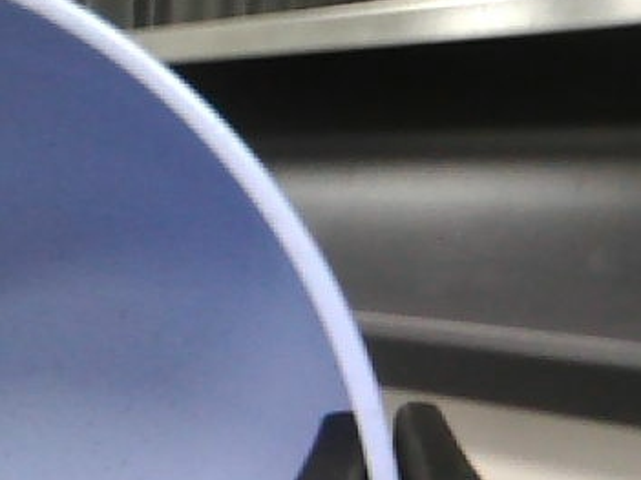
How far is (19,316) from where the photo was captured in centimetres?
16.1

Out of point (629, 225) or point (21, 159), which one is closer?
point (21, 159)

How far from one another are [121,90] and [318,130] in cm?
26.9

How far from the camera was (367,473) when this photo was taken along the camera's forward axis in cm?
9.5

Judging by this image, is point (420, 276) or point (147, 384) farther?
point (420, 276)

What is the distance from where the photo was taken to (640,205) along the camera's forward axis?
0.311 meters

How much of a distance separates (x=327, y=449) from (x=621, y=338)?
0.214 meters

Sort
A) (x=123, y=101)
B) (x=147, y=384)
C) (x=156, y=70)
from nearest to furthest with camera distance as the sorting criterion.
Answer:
(x=156, y=70) < (x=123, y=101) < (x=147, y=384)

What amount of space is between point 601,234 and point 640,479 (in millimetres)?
92

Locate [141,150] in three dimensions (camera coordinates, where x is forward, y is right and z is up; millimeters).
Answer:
(138, -27, 14)

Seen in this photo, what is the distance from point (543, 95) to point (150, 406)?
22.6cm

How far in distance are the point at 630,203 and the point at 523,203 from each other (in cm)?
4.0

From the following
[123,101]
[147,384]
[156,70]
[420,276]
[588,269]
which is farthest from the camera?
[420,276]

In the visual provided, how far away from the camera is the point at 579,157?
1.079 ft

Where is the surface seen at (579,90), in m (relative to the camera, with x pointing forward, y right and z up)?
(0.321, 0.095, 0.055)

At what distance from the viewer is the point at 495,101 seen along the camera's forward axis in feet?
1.131

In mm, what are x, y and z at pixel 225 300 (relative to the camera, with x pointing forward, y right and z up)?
(146, -15, -10)

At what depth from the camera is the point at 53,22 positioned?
0.111m

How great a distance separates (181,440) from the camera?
0.153 meters

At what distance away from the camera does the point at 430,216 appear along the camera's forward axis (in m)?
0.353

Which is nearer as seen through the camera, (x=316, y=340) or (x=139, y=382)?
(x=316, y=340)

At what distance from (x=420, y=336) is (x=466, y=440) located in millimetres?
70

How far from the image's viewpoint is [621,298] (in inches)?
11.75
